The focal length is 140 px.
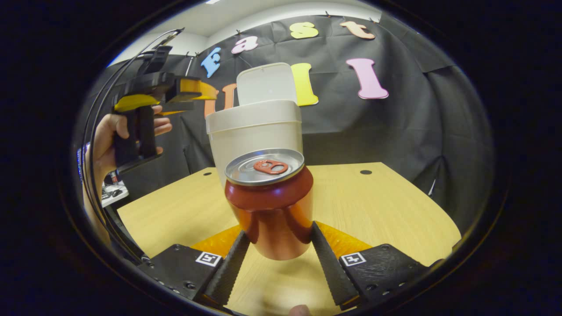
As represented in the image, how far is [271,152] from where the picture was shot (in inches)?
4.51

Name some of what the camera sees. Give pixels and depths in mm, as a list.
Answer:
- red metal pop can (270, 204): 79 mm

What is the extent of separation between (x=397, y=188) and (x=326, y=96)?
0.57 meters

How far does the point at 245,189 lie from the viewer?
0.08m

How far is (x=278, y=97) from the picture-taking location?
1.229ft

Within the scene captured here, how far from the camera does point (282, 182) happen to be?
3.26 inches

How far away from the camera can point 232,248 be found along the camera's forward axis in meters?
0.09

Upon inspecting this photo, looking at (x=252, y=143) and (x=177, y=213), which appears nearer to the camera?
(x=252, y=143)

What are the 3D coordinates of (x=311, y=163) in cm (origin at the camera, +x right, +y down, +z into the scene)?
(14.8, -0.5, 73.4)

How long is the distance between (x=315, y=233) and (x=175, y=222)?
0.43m

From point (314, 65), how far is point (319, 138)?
479mm

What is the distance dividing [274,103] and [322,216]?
309 millimetres

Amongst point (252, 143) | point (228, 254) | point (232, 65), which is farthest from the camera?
point (232, 65)

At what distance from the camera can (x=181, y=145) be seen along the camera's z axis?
0.96 m

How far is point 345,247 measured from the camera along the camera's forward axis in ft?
0.27

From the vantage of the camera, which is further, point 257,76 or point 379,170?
point 379,170

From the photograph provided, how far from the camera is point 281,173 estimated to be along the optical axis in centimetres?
8.5

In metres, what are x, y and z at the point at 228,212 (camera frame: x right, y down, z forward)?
(-0.162, 0.165, 0.373)
